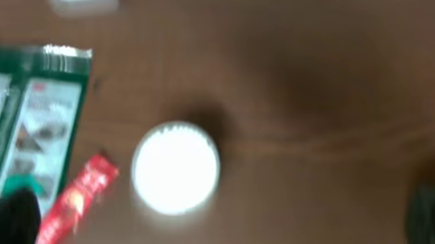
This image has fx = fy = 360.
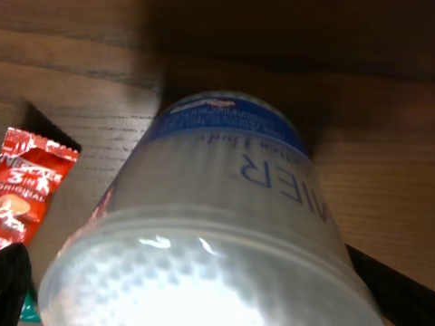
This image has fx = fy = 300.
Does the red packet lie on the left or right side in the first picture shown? Left
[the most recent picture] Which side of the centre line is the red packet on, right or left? Left
